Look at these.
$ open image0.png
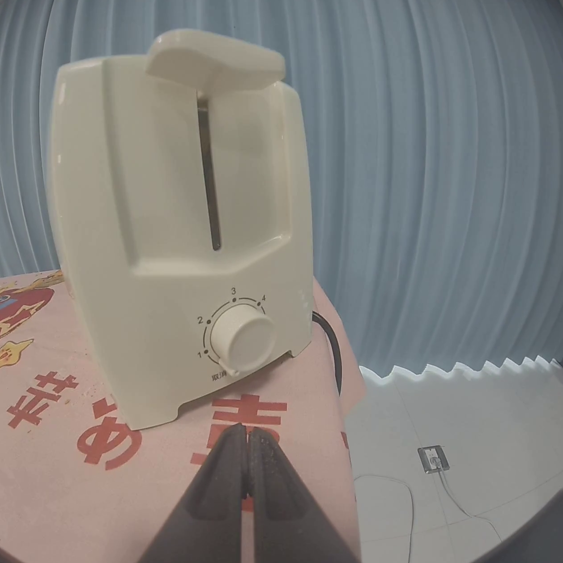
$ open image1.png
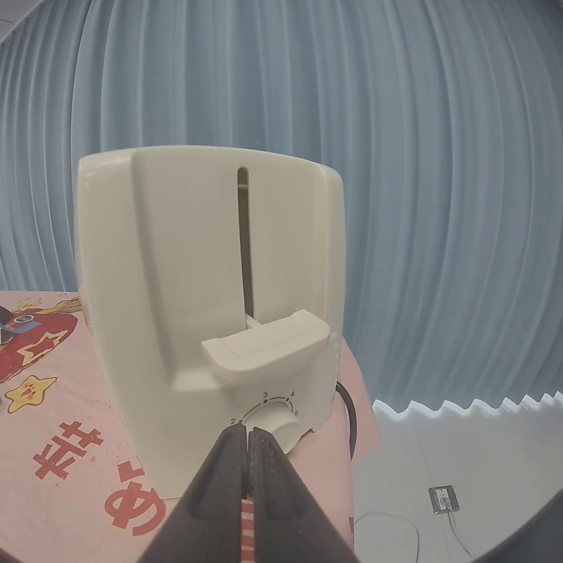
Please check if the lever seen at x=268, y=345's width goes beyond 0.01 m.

Yep.

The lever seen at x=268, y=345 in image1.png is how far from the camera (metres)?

0.090 m.

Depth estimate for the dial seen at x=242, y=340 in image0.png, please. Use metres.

0.100 m.

